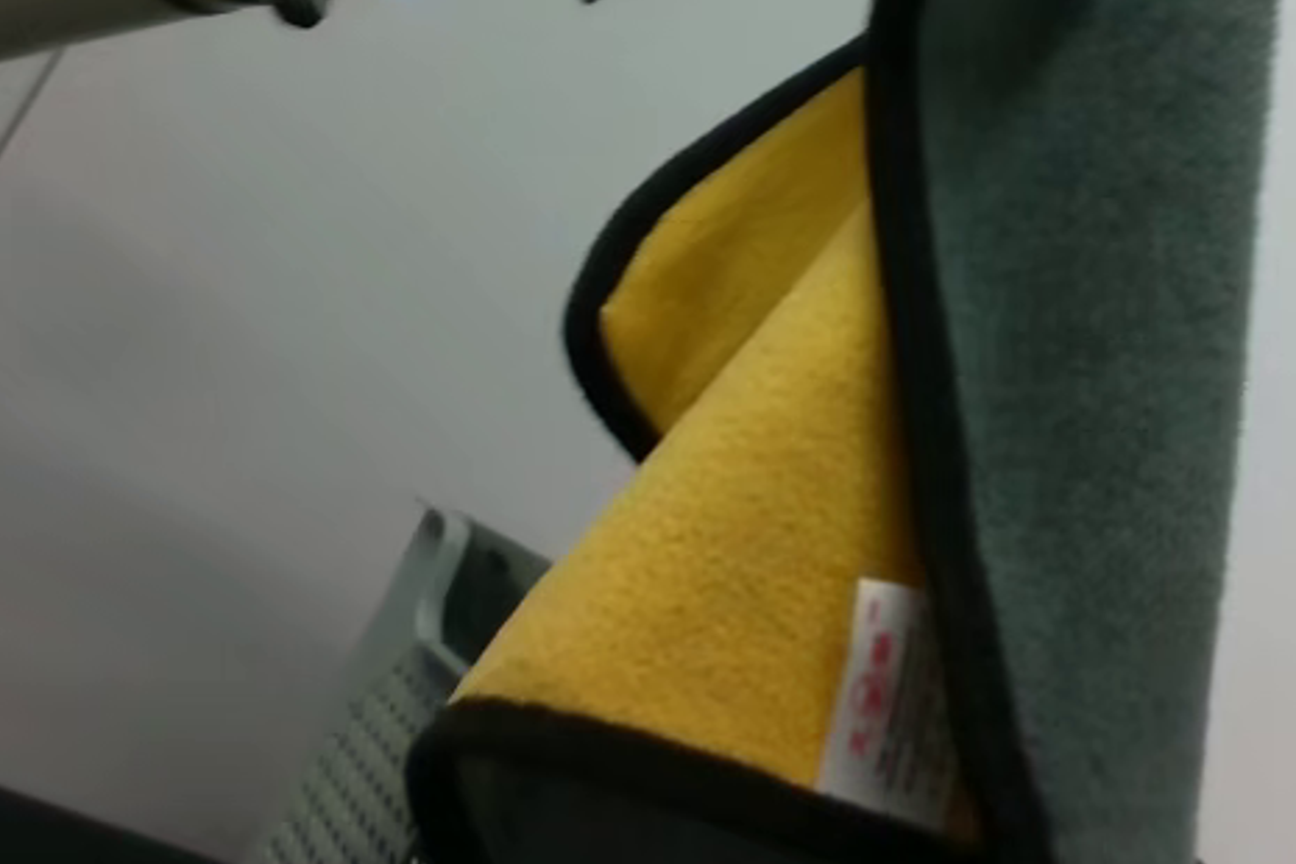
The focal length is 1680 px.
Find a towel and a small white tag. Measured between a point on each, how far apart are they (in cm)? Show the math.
Towel: at (909, 338), depth: about 22.6 cm
Small white tag: at (890, 756), depth: about 21.0 cm
Offset in the image plane: about 5.1 cm
Depth offset = 22.6 - 21.0 = 1.6 cm
Straight-line distance = sqrt(offset in the image plane^2 + depth offset^2) = sqrt(5.1^2 + 1.6^2) = 5.3 cm
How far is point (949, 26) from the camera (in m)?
0.245
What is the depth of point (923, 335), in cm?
22.6
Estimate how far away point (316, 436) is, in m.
0.747
